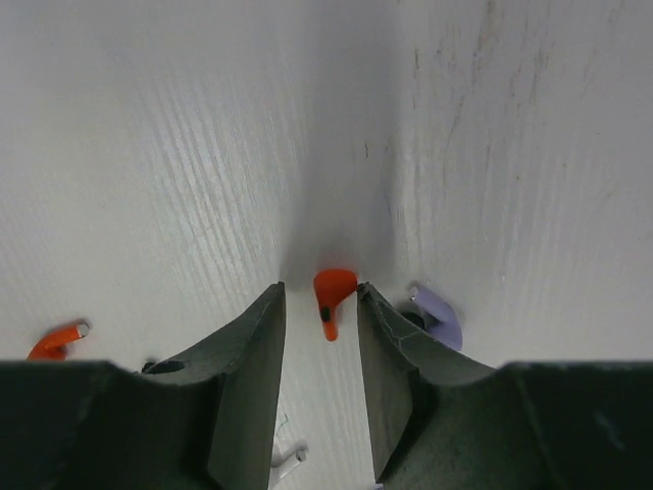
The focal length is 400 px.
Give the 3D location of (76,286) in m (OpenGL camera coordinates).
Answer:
(-0.100, -0.016, -0.158)

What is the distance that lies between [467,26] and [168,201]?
0.112 metres

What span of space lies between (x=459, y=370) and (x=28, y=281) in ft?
0.546

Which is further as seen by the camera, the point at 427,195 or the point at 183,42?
the point at 427,195

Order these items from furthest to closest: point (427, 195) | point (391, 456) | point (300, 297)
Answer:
point (300, 297) > point (427, 195) > point (391, 456)

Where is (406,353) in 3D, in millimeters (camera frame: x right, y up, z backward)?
(17, -22, -82)

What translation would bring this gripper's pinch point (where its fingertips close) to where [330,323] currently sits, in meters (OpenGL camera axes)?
(0.003, -0.014, -0.010)

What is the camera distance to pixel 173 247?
15.0 cm

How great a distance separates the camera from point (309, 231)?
0.146m

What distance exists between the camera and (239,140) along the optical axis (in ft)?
0.430

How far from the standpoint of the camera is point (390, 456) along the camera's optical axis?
7.5cm

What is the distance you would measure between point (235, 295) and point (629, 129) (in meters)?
0.151

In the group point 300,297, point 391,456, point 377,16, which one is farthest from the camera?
point 300,297

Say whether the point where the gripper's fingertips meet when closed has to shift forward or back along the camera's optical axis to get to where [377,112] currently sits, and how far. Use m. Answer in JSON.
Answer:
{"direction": "back", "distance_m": 0.022}

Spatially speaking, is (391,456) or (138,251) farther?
(138,251)

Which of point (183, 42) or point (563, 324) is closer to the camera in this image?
point (183, 42)

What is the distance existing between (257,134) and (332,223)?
0.040 meters

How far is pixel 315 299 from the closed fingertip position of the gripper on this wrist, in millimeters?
12

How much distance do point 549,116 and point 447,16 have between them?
4.6 cm

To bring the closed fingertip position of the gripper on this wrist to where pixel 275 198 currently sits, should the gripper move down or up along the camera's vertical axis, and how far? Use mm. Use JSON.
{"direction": "up", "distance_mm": 34}

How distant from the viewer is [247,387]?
0.219ft

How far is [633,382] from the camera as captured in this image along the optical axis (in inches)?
1.34

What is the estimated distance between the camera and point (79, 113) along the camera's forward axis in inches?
5.01

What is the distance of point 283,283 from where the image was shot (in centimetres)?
14.9

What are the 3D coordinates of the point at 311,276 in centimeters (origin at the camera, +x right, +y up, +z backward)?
(-0.6, -1.2, -15.5)

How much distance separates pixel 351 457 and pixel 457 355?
0.153 meters

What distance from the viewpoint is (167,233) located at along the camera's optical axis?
0.147m
